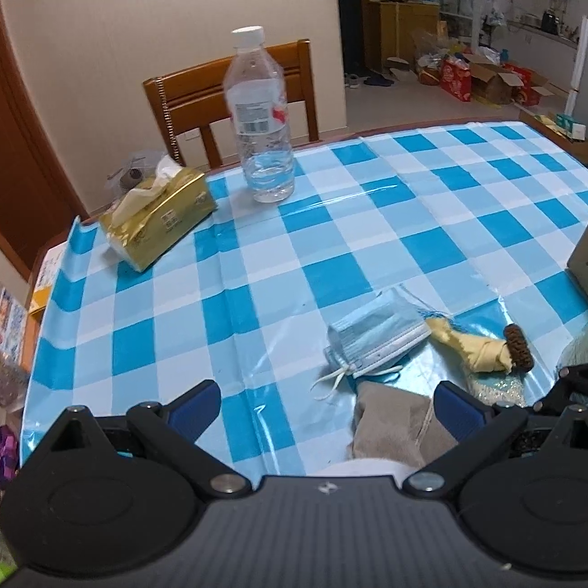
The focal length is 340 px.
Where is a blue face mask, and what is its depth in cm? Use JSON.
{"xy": [380, 331], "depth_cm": 25.7}
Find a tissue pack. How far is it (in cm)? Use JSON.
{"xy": [181, 203], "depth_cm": 36.8}
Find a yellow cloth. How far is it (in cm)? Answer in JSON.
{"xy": [483, 354], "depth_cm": 24.4}
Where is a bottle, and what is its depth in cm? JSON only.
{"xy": [254, 86], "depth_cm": 28.8}
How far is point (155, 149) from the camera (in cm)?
167.3
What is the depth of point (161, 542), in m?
0.041
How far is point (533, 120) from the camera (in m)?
1.462
